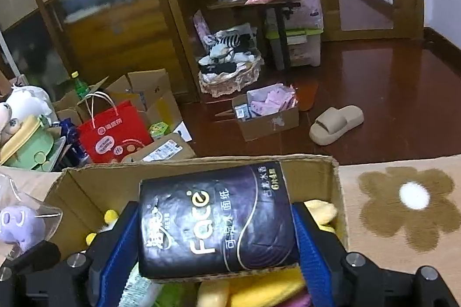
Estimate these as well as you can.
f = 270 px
Check whether the slipper measures more than 23 cm from side to side. True or false?
False

If you stretched a string from the small box at pixel [265, 109] straight to the beige flowered blanket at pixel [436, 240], how long would it be? Reply in plain English.
About 84.9 cm.

Which one is more in the foreground, the slipper or the beige flowered blanket? Reply in plain English.
It looks like the beige flowered blanket is nearer.

